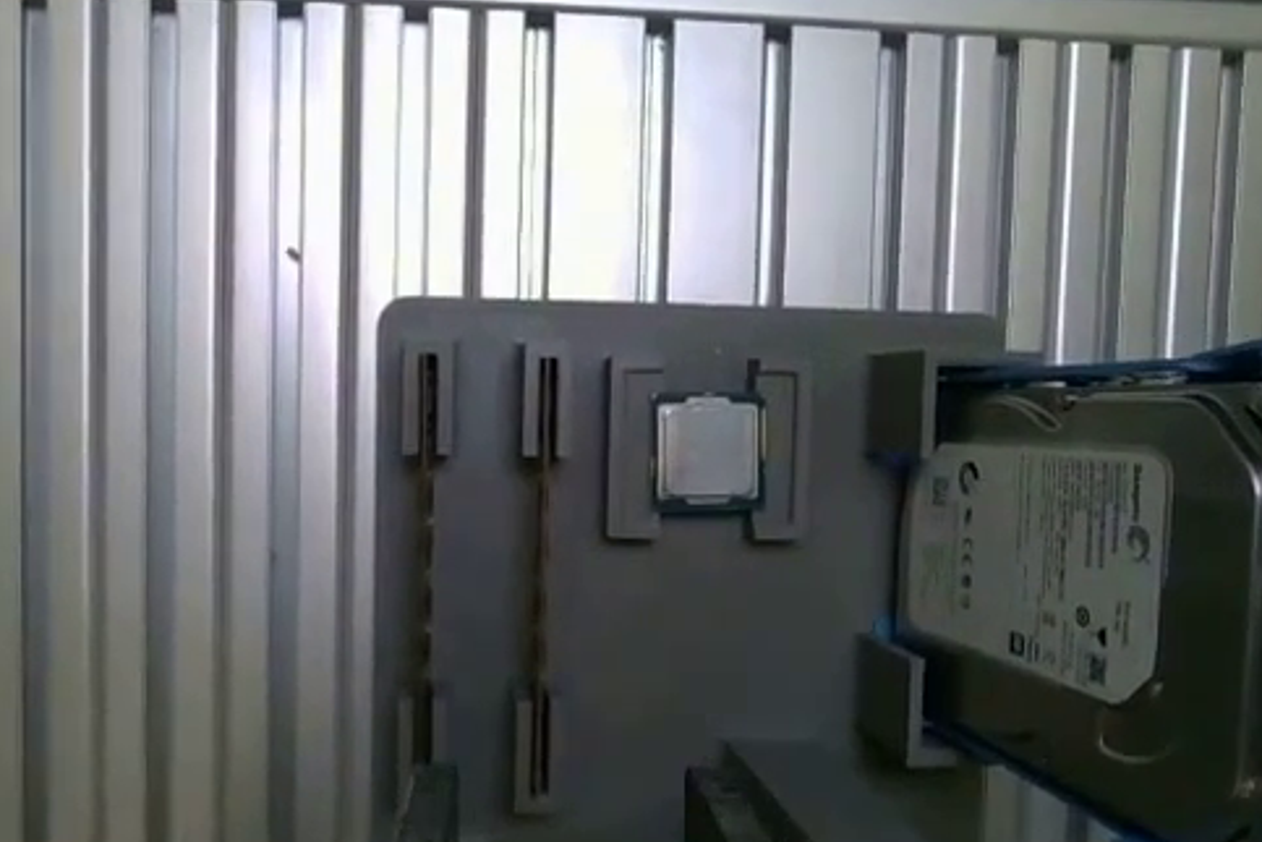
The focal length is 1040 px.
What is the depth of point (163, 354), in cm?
33.0
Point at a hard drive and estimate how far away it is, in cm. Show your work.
Pixel: (1109, 581)
Opposite edges: (1111, 369), (1116, 821)
Size in pixels = sqrt((1116 - 1111)**2 + (821 - 369)**2) = 452 px
Real size ~ 10.5 cm
Depth = focal length * real size / size in pixels = 1040 * 10.5 / 452 = 24.2 cm
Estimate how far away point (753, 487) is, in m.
0.326
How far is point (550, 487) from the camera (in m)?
0.329
